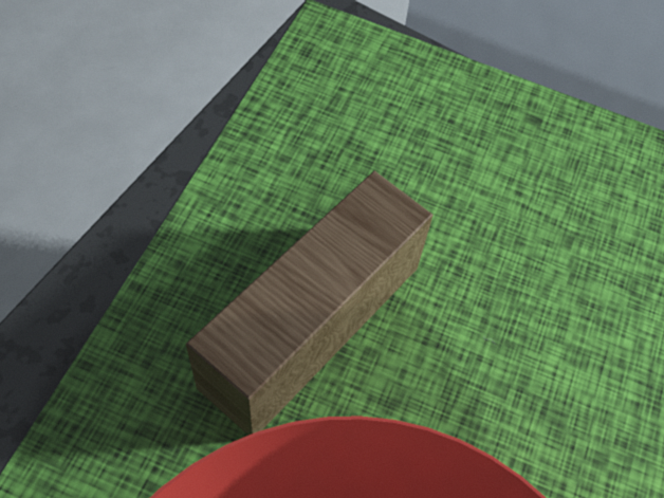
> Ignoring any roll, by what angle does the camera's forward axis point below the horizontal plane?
approx. 60°
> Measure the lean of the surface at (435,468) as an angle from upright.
approx. 8°
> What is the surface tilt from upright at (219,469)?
approx. 7°
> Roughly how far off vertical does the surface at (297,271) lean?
approx. 90°
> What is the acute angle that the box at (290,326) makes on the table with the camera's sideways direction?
approx. 48°
